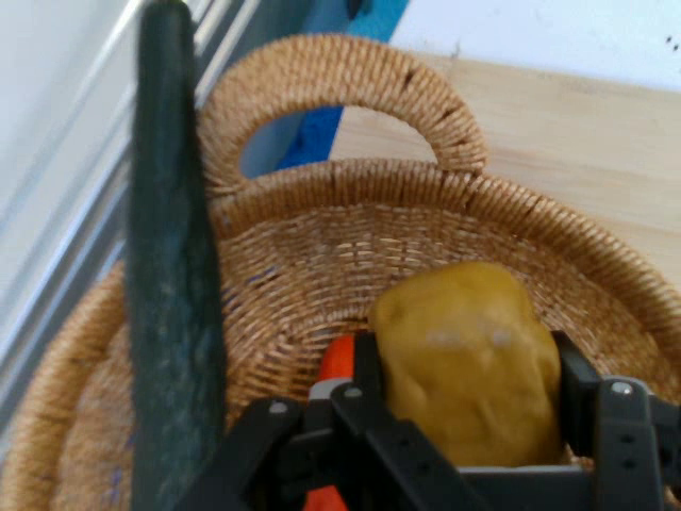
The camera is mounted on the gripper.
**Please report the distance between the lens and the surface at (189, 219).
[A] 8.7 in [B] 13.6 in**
[A]

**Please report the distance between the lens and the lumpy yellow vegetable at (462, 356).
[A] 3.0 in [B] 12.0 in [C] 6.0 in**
[C]

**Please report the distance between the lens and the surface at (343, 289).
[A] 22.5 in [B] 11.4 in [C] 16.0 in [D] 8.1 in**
[B]

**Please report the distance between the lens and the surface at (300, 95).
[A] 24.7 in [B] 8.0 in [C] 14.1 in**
[B]

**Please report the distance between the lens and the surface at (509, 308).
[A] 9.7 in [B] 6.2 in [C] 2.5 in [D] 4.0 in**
[B]

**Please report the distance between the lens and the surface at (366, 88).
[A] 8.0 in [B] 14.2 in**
[A]

